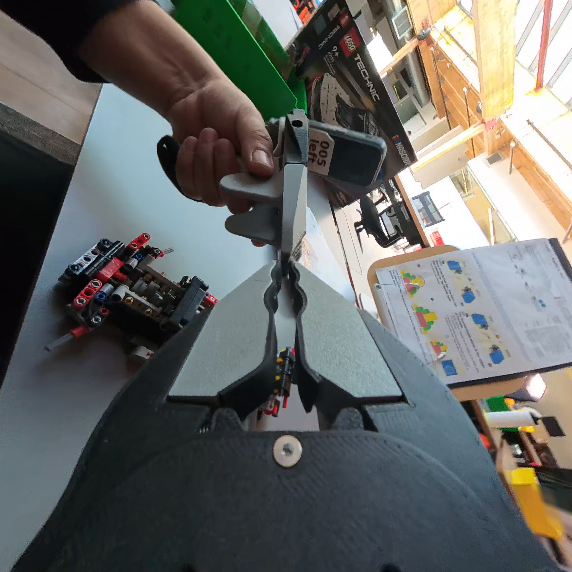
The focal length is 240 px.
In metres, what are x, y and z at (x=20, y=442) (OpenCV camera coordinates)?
(-0.158, 0.093, 0.142)

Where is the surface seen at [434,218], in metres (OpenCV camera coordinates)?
(1.576, -0.718, 2.542)

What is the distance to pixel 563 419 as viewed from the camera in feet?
14.27

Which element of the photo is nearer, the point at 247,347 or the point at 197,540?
the point at 197,540

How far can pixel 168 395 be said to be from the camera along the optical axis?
0.210 ft

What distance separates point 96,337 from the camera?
0.19 metres

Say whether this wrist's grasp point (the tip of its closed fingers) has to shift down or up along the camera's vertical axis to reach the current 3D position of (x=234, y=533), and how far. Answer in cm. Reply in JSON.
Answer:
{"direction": "down", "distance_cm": 5.5}

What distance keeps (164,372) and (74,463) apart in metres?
0.16

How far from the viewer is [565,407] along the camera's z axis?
14.402ft

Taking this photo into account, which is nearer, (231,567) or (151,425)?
(231,567)

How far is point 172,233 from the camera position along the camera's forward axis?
0.911ft

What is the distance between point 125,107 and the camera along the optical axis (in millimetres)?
291

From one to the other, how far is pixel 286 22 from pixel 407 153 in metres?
0.86

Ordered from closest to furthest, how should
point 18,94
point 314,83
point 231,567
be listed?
point 231,567 → point 314,83 → point 18,94

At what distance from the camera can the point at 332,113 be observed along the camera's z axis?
70.2 centimetres

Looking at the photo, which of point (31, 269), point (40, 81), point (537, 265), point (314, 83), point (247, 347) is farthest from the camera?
point (40, 81)

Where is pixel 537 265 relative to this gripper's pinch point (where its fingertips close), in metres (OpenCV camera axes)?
(0.594, -0.034, 0.414)

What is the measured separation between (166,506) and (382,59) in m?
6.43

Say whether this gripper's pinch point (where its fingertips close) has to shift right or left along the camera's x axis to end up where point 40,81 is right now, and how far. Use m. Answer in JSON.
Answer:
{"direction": "left", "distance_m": 0.911}

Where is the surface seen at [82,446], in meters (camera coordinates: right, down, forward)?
(-0.137, 0.108, 0.161)

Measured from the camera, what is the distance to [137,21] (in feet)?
0.60

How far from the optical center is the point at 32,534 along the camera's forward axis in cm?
13.4

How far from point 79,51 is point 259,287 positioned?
0.829ft

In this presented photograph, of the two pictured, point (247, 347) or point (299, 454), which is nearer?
point (299, 454)

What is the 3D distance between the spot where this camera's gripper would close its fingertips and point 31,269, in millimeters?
250

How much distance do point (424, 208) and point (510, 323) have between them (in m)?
2.56

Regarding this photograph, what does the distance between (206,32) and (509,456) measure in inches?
100.65
